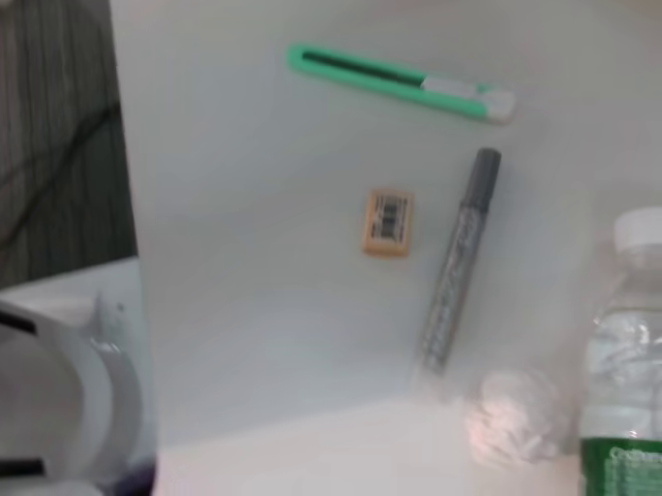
### Let me know the depth of the spot at (367,100). I need it in centimetres.
33.9

### Let me know the depth of the spot at (553,48). I need it in centimetres.
33.7

### Let me know the depth of the spot at (117,221). I need it in centimetres.
118.3

### Let me know the depth of the spot at (29,185). I need it in centimetres.
124.3

### Let me know the depth of the spot at (189,180). I need it in centimetres.
33.5

